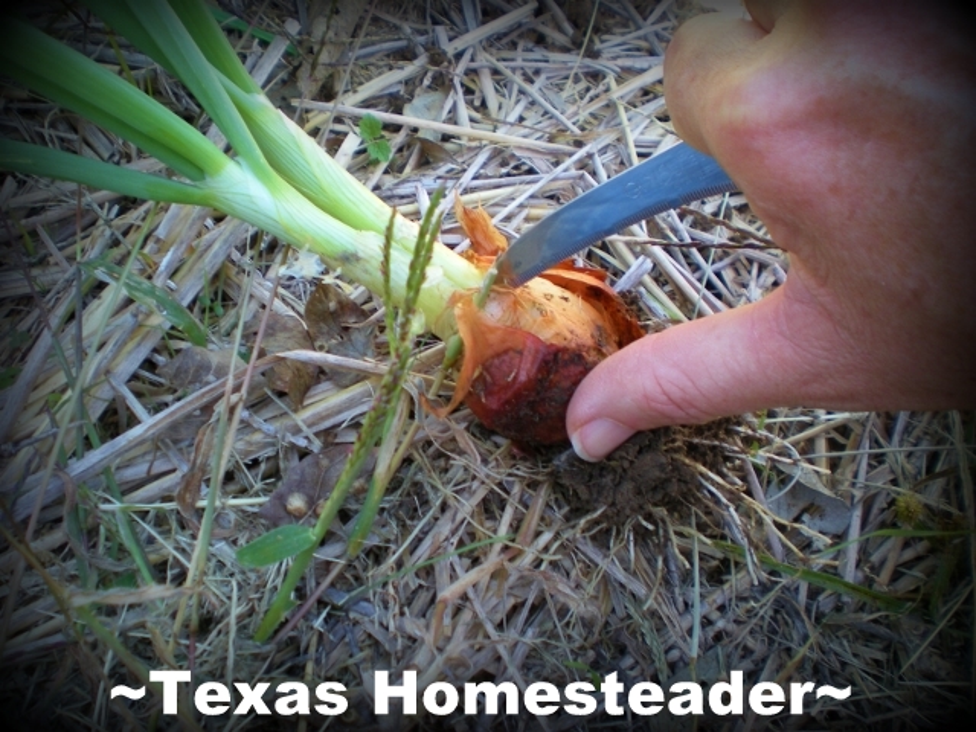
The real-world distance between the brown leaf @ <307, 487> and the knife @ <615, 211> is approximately 10.2 centimeters.
